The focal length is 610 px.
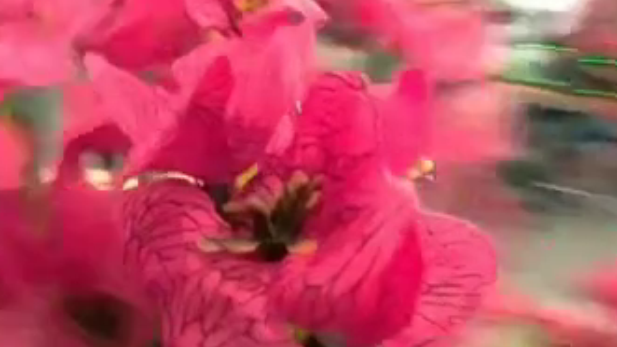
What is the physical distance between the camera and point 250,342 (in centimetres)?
6.9

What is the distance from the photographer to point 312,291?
7.3cm

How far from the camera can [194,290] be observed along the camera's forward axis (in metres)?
0.07

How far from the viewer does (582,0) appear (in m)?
2.96

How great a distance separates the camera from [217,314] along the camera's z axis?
0.07 metres
